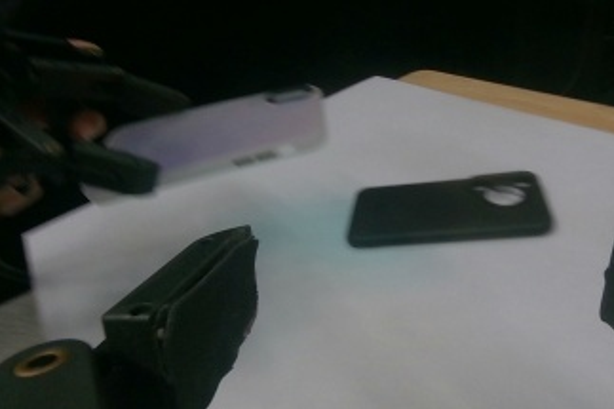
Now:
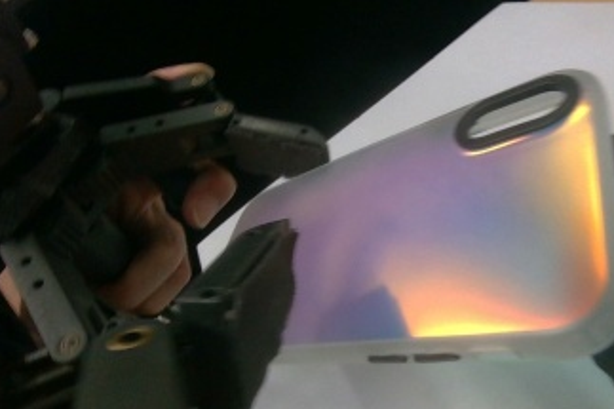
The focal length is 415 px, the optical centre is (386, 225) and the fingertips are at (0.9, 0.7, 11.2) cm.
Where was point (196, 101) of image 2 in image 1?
[99, 63]
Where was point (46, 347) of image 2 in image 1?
out of view
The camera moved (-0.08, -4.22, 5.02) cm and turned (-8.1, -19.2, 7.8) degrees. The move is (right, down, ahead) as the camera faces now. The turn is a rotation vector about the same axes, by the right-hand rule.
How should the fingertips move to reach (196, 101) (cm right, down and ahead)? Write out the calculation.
Same point in image 1: (99, 63)
Lens distortion: small
Corrected for the turn = (99, 63) rotated by (8.1, 19.2, -7.8) degrees = (242, 52)
Disparity in y = 52 - 101 = -49 px
Pixels from centre = 52 - 225 = -173 px
Depth = (focal length * move down - pixels from centre * move ahead) / disparity = (415 * (-4.22) - (-173) * 5.02) / (-49) = (-1751.3 - (-868.46)) / (-49) = -882.84 / (-49) = 18.0 cm
Right of the camera = (x - centre x) * depth / focal length = (196 - 386) * 18.0 / 415 = -8.2 cm
Down from the camera = (y - centre y) * depth / focal length = (101 - 225) * 18.0 / 415 = -5.4 cm
From the fingertips = (right, down, depth) - fingertips = (-8.2, -5.4, 18.0) - (0.9, 0.7, 11.2) = (-9.1, -6.1, 6.8) cm
Is that point where the fingertips would close? no
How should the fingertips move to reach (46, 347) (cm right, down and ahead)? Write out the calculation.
Same point in image 1: out of view, so can't triangulate
Estimated depth: about 11.3 cm
Right of the camera: about -9.4 cm
Down from the camera: about 3.4 cm
From the fingertips = (right, down, depth) - fingertips = (-9.4, 3.4, 11.3) - (0.9, 0.7, 11.2) = (-10.3, 2.7, 0.1) cm
Is that point where the fingertips would close? no
